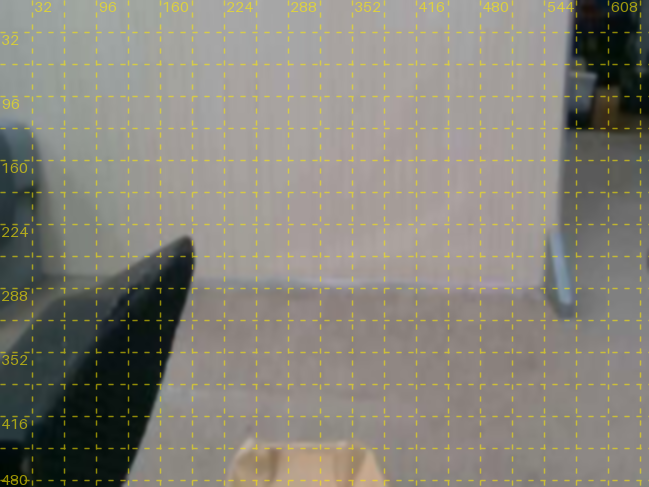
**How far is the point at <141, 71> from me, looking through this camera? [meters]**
1.208 m

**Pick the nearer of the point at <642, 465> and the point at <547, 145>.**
the point at <642, 465>

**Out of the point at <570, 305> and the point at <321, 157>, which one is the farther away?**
the point at <321, 157>

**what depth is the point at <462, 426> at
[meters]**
0.735 m

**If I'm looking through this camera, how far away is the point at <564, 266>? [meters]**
1.099 m

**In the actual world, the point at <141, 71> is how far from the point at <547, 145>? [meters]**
0.913 m

